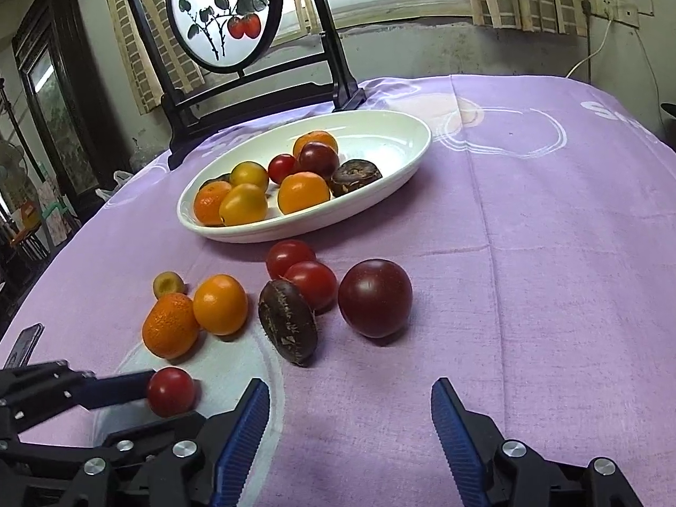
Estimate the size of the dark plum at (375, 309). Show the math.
Real size ≈ 4.0 cm
Endpoints: (375, 258), (375, 340)
Size in the image = 340 - 258 = 82 px
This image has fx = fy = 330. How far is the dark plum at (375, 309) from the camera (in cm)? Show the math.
Depth = focal length * real size / size in the image = 330 * 4.0 / 82 = 16.1 cm
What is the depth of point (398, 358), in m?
0.163
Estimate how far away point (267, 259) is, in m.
0.209
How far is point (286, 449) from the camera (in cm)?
14.2
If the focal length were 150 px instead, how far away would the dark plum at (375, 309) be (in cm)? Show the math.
Depth = focal length * real size / size in the image = 150 * 4.0 / 82 = 7.3 cm
